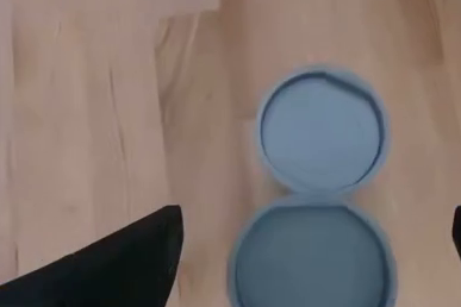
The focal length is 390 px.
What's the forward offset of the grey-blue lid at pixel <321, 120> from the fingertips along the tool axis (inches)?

3.4 in.

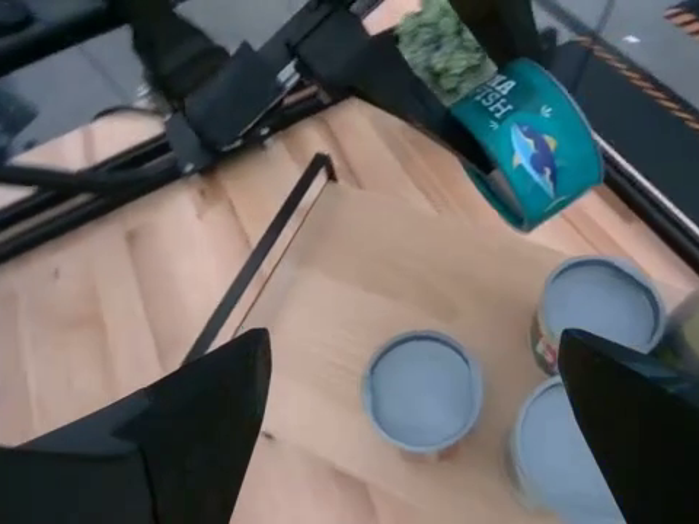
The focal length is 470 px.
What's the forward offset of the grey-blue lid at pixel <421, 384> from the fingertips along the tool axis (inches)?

4.8 in.

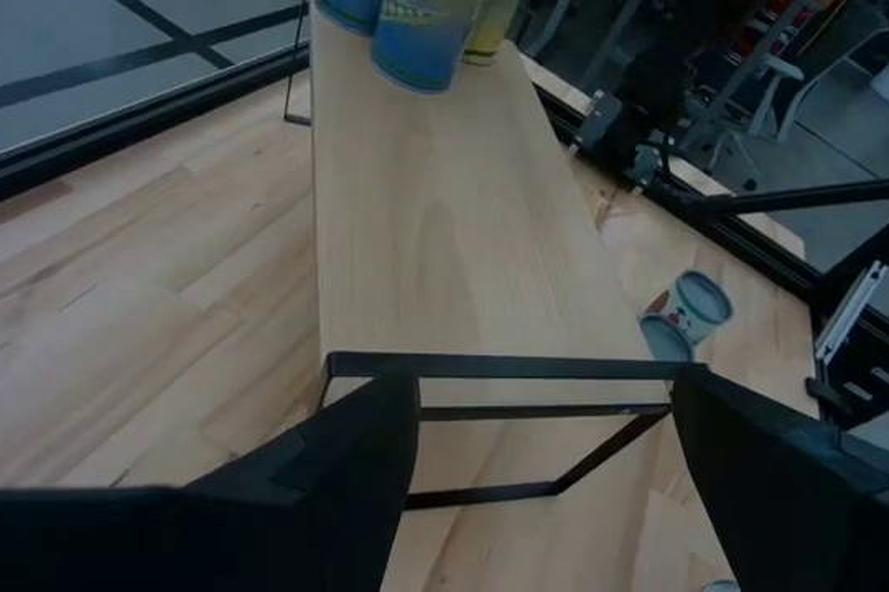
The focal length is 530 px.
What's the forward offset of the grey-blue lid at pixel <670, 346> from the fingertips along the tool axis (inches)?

14.1 in.

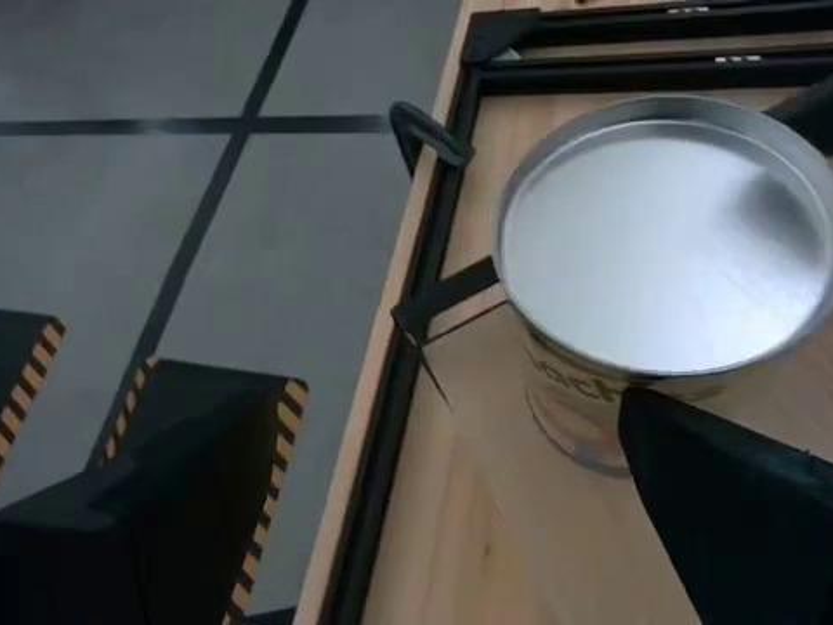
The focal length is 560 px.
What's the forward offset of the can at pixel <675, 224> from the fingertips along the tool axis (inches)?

0.5 in.

